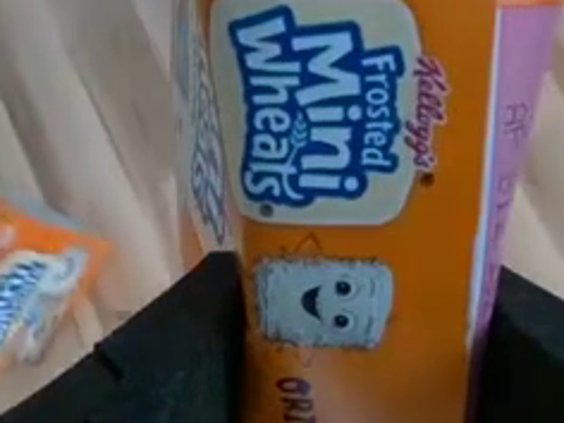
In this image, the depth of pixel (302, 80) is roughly 0.074 m.
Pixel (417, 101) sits 0.075 m from the camera.
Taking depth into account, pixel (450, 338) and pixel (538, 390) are 0.011 m apart.
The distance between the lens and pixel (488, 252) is 0.083 m.
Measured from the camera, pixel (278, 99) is 0.075 m away.
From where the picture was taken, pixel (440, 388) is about 0.086 m away.
